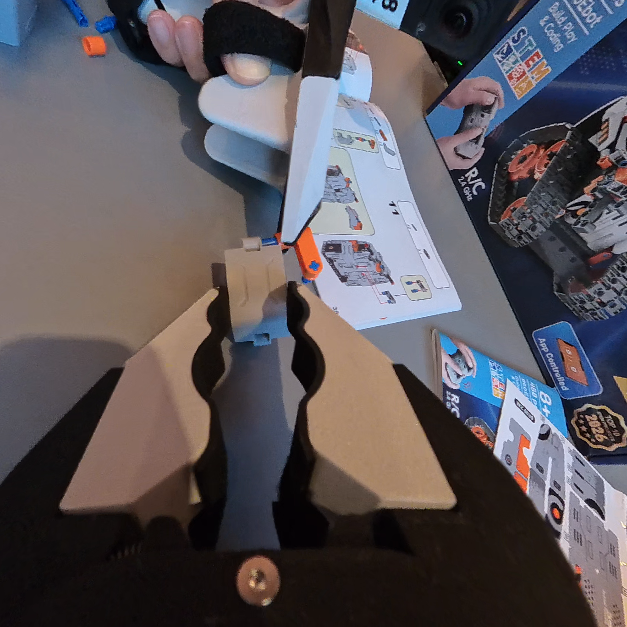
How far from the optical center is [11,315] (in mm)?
112

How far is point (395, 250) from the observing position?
256mm

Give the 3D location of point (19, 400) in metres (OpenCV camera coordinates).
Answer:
(-0.094, 0.028, 0.105)

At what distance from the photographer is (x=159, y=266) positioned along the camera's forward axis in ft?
0.50

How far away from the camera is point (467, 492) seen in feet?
0.23

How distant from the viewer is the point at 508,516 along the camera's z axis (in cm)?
6.6

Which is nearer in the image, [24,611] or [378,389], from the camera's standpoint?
[24,611]

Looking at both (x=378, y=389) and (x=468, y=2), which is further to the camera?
(x=468, y=2)

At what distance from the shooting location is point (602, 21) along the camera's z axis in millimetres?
268

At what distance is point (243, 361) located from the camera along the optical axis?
0.518 ft

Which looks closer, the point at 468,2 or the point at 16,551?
the point at 16,551

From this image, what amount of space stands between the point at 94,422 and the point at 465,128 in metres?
0.37

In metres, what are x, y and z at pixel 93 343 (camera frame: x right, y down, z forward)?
(-0.081, 0.011, 0.124)

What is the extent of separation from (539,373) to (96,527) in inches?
12.66

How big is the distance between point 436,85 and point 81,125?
388 millimetres

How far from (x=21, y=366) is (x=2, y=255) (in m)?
0.04

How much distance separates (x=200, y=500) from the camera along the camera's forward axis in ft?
0.23
